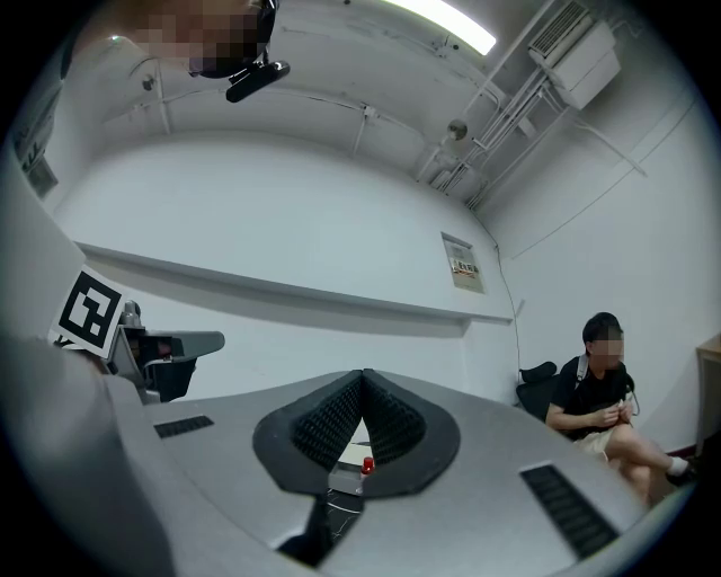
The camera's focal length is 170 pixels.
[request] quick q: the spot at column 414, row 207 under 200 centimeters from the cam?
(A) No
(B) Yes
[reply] (B)
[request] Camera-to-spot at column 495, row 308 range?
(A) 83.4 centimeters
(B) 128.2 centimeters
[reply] (B)
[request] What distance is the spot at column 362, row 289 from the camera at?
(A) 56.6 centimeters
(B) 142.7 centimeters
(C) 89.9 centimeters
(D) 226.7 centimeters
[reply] (C)
